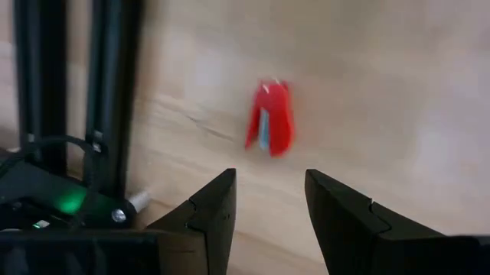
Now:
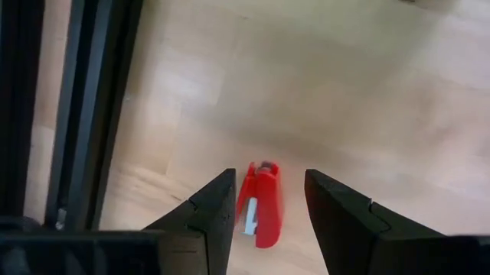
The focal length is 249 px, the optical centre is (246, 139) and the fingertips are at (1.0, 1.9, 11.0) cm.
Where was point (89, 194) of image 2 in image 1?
[118, 127]
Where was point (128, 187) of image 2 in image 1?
[150, 113]
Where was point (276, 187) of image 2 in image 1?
[286, 101]
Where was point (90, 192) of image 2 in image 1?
[119, 126]
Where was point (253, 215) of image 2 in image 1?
[266, 127]
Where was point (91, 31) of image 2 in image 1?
out of view
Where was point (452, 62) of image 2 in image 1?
out of view
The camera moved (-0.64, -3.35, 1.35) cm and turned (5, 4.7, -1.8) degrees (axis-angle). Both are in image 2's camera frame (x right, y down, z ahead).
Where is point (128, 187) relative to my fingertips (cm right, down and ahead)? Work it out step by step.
In image 1: (150, 113)
Lens distortion: small
Without the rotation = (150, 113) rotated by (-5, -4.7, 1.8) degrees = (127, 131)
Shift in y = 131 - 187 = -56 px
Pixels from centre = 131 - 139 = -8 px
Depth = (focal length * move down - pixels from centre * move ahead) / shift = (249 * (-3.35) - (-8) * 1.35) / (-56) = (-834.15 - (-10.8)) / (-56) = -823.35 / (-56) = 14.7 cm
Right of the camera = (x - centre x) * depth / focal length = (128 - 246) * 14.7 / 249 = -7.0 cm
Down from the camera = (y - centre y) * depth / focal length = (187 - 139) * 14.7 / 249 = 2.8 cm
From the fingertips = (right, down, depth) - fingertips = (-7.0, 2.8, 14.7) - (1.0, 1.9, 11.0) = (-8.0, 0.9, 3.7) cm
Would closing now pinch that exact spot? no
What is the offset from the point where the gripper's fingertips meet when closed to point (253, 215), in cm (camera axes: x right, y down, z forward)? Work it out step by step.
In image 1: (266, 127)
Lens distortion: small
Without the rotation = (266, 127) rotated by (-5, -4.7, 1.8) degrees = (246, 149)
Shift in y = 149 - 215 = -66 px
Pixels from centre = 149 - 139 = 10 px
Depth = (focal length * move down - pixels from centre * move ahead) / shift = (249 * (-3.35) - 10 * 1.35) / (-66) = (-834.15 - 13.5) / (-66) = -847.65 / (-66) = 12.8 cm
Right of the camera = (x - centre x) * depth / focal length = (253 - 246) * 12.8 / 249 = 0.4 cm
Down from the camera = (y - centre y) * depth / focal length = (215 - 139) * 12.8 / 249 = 3.9 cm
From the fingertips = (right, down, depth) - fingertips = (0.4, 3.9, 12.8) - (1.0, 1.9, 11.0) = (-0.6, 2.0, 1.8) cm
Would closing now pinch that exact spot? no
